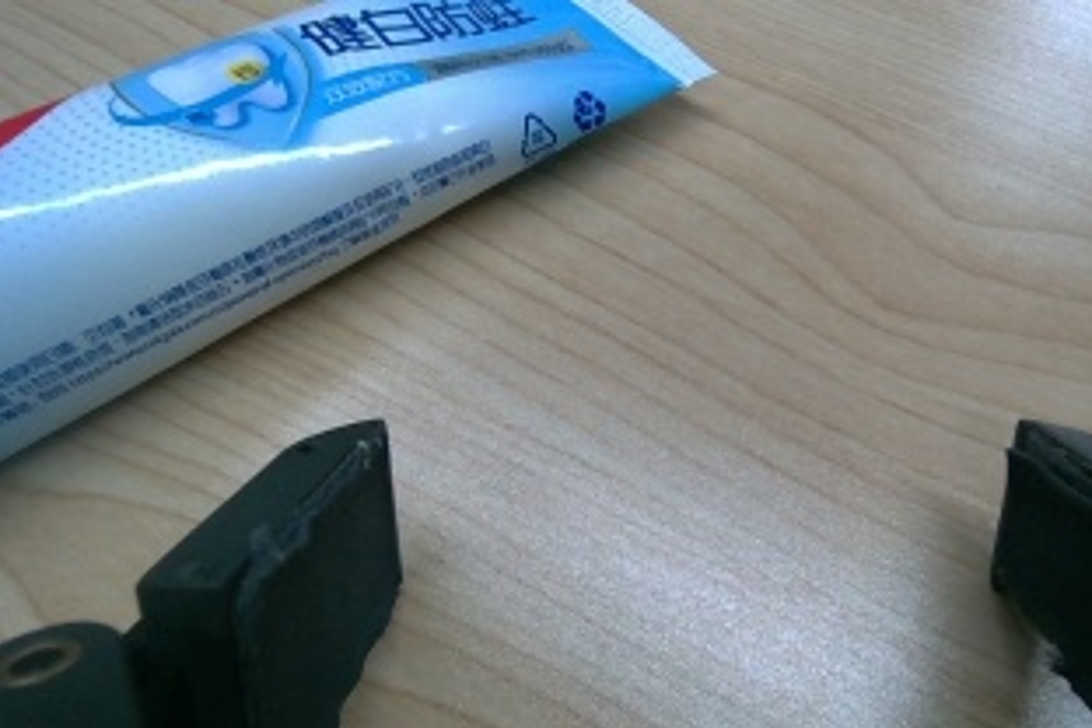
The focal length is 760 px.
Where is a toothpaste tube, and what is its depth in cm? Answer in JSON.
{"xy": [127, 218], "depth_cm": 9.9}
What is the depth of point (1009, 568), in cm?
9.6
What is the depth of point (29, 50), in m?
0.158
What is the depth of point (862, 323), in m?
0.123
